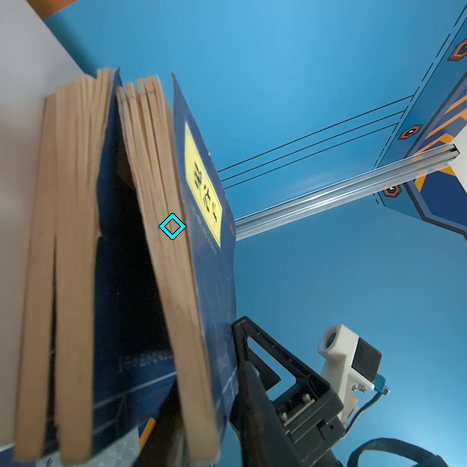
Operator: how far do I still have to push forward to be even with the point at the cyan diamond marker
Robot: about 1.4 cm
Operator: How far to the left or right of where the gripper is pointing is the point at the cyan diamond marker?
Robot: left 1.3 cm
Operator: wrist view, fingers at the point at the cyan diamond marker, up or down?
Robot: up
